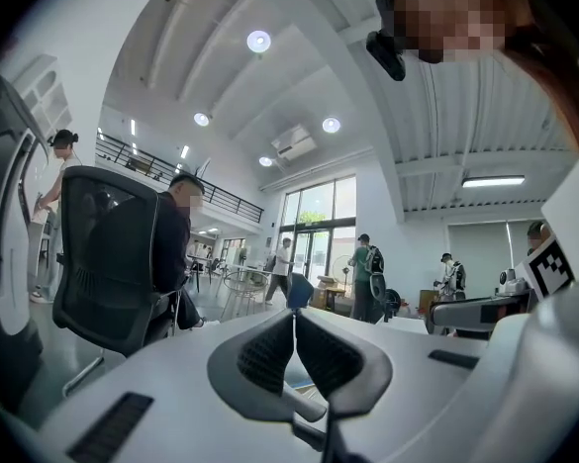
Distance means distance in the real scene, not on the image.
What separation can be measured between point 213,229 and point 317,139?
5777mm

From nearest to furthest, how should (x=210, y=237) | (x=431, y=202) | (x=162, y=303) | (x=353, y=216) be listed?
(x=162, y=303) → (x=431, y=202) → (x=353, y=216) → (x=210, y=237)

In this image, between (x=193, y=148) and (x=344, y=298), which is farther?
(x=193, y=148)

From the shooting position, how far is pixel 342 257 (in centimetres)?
443.4

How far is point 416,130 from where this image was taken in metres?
1.414

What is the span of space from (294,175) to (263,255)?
3751 mm

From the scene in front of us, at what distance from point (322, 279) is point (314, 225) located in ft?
7.090

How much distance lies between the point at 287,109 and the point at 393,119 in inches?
168.86

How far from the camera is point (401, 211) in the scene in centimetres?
298.4

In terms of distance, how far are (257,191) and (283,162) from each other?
76.60 inches

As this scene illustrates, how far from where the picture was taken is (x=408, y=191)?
8.778 ft

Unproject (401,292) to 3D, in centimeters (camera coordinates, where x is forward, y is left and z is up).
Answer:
(298.5, -273.6, -148.2)

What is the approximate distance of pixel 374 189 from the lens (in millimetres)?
4186

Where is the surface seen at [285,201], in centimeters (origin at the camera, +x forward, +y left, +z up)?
(709.2, 19.3, 144.7)

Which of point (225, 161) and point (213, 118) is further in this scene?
point (225, 161)

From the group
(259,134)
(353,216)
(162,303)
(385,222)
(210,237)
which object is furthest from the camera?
(210,237)

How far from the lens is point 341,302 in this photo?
3.178m

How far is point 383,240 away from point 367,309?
6.725 ft

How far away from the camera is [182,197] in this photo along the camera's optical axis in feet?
2.331

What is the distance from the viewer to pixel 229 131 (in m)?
5.503

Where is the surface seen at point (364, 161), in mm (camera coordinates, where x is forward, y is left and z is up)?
(4659, -2608, 2467)

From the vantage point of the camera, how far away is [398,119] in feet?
4.507

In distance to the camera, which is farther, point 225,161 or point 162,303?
point 225,161
